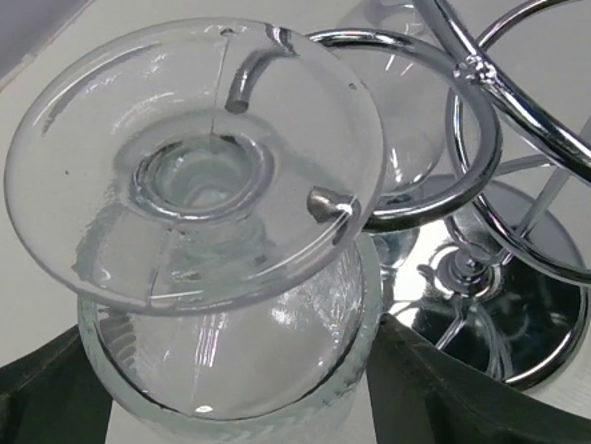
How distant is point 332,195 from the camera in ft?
0.25

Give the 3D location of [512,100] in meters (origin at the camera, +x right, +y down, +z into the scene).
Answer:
(0.039, -0.022, 0.098)

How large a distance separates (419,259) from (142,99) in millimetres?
251

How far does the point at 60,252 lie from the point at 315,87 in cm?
4.7

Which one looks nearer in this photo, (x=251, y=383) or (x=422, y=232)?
(x=251, y=383)

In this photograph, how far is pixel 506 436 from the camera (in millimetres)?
62

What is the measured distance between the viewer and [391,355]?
0.373ft

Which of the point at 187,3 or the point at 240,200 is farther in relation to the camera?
the point at 187,3

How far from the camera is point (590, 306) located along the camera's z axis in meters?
0.30

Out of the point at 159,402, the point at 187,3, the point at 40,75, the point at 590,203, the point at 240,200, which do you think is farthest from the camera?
the point at 187,3

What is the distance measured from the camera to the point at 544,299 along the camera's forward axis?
29.8 cm

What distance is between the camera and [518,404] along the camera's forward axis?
0.08 m

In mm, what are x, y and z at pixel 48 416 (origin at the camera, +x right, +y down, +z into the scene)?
(-41, 32, 83)

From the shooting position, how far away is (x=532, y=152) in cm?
36.6

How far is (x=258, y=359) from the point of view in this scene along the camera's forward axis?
96 mm

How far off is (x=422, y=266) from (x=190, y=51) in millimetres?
245

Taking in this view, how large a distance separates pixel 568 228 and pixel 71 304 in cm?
32.4
